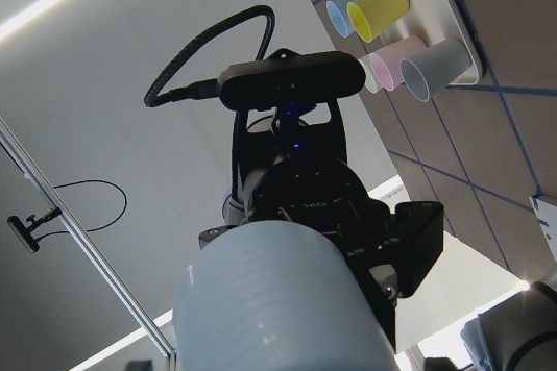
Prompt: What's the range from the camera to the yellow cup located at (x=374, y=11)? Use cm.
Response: Looking through the camera, the yellow cup located at (x=374, y=11) is about 81.6 centimetres away.

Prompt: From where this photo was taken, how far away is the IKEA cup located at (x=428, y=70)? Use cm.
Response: Measured from the camera, the IKEA cup located at (x=428, y=70) is 72.4 centimetres away.

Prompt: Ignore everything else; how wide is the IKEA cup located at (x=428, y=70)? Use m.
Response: The estimated width of the IKEA cup located at (x=428, y=70) is 0.062 metres.

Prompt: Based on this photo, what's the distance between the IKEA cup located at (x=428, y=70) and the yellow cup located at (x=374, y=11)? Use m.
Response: A string stretched from the IKEA cup located at (x=428, y=70) to the yellow cup located at (x=374, y=11) would measure 0.164 metres.

